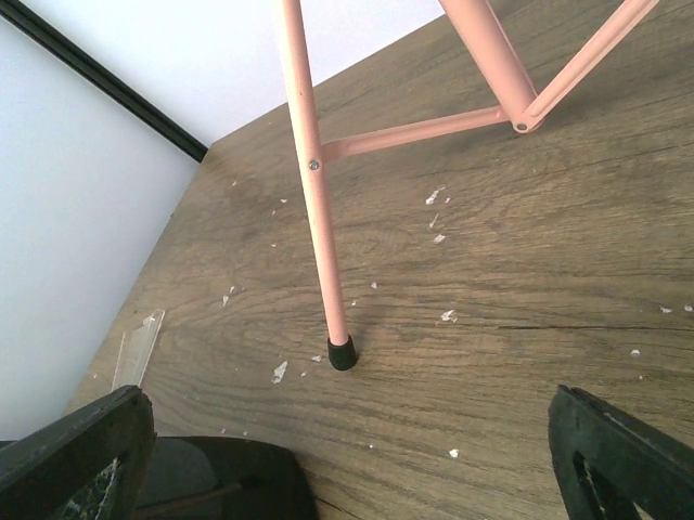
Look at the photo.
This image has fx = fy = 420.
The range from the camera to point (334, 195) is 46 cm.
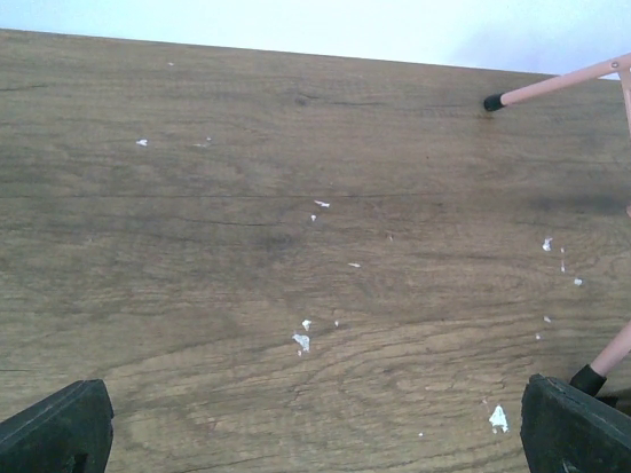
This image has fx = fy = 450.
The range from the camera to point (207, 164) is 44 cm.
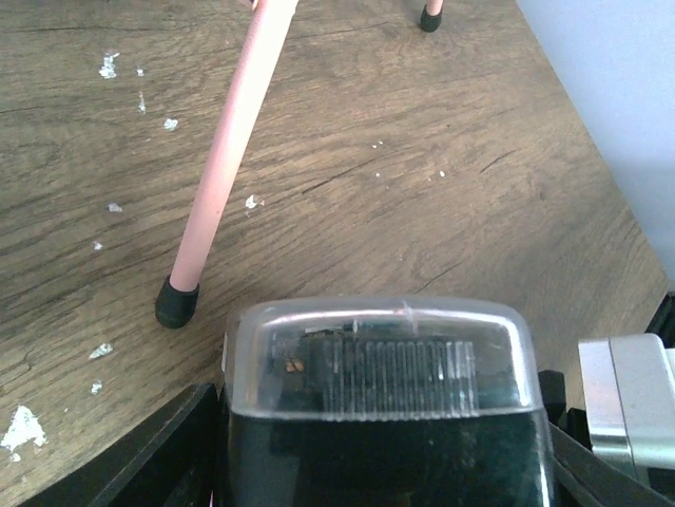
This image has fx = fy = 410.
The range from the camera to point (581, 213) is 46 cm.
